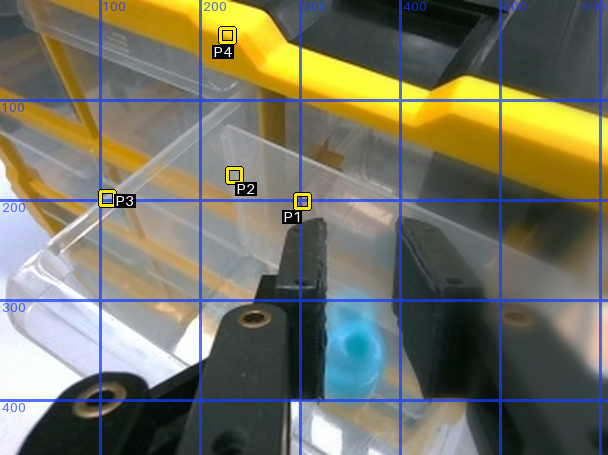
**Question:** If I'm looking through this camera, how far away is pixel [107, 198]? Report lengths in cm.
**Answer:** approx. 11.0 cm

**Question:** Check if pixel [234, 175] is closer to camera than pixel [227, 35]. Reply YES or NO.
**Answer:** NO

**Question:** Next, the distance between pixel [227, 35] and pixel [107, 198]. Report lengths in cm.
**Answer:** approx. 6.3 cm

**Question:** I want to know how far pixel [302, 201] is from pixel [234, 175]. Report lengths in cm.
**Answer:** approx. 3.3 cm

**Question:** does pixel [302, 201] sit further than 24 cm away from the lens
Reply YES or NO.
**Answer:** NO

